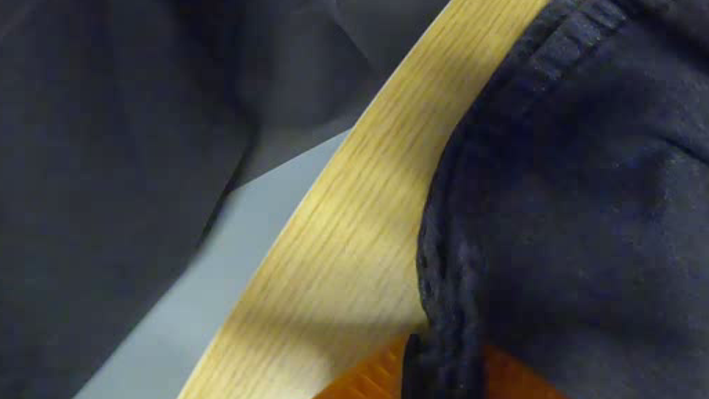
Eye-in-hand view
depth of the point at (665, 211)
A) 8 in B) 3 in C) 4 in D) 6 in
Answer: D
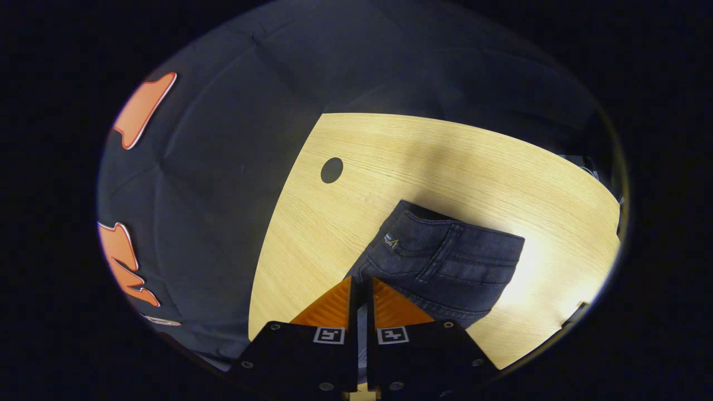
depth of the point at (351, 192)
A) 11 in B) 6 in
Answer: A
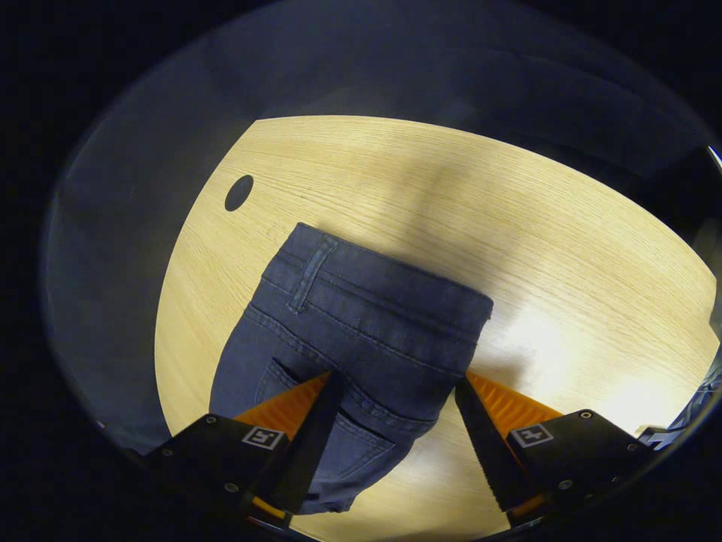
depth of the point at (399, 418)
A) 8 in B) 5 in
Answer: B
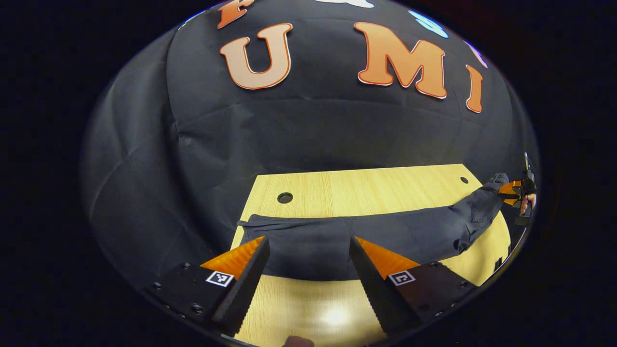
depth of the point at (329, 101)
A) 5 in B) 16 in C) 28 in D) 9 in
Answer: B
